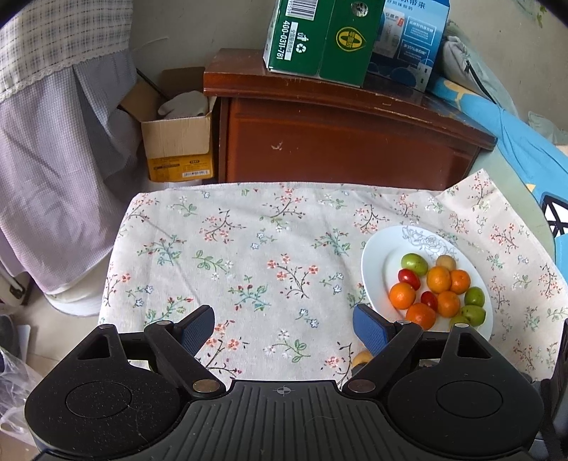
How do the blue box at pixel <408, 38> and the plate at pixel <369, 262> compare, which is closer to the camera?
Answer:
The plate is closer to the camera.
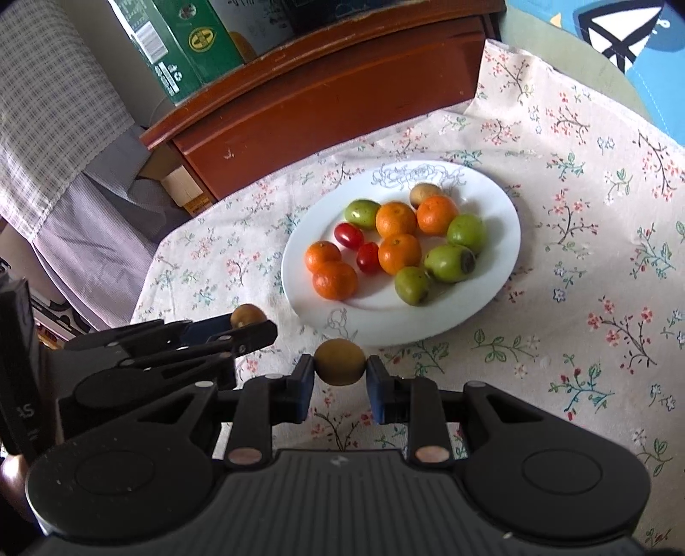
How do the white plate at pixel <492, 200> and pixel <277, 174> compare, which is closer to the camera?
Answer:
The white plate at pixel <492, 200> is closer to the camera.
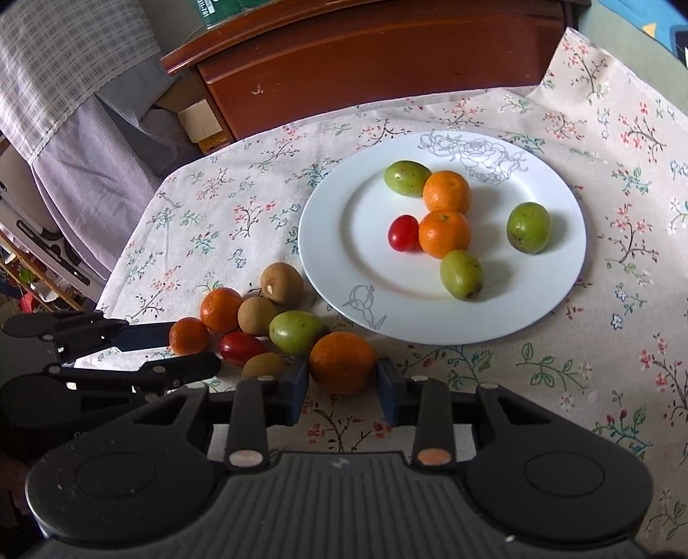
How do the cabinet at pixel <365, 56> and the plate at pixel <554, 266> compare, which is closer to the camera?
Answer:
The plate is closer to the camera.
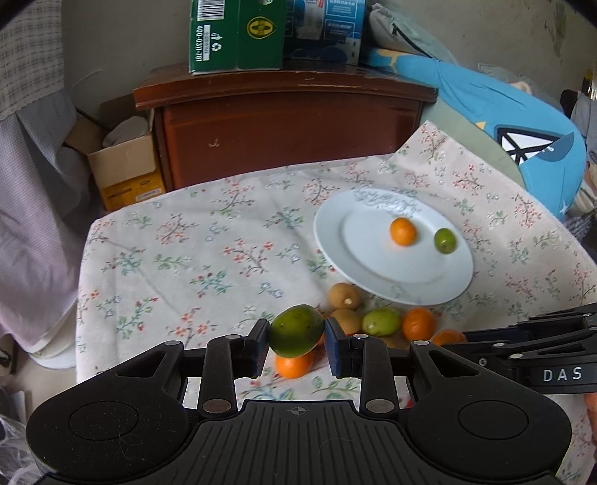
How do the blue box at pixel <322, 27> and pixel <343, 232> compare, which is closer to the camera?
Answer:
Pixel <343, 232> is closer to the camera.
